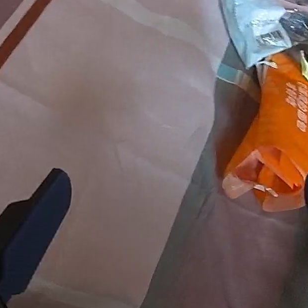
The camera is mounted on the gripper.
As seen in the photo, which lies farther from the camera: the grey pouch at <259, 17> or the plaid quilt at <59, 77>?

grey pouch

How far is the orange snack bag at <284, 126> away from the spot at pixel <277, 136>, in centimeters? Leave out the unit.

1.2

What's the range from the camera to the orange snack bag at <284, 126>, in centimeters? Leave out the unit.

20.7

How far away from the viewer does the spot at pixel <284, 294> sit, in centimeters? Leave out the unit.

24.0

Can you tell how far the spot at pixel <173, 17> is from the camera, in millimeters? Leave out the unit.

232

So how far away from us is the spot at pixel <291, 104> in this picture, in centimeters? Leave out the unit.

21.9

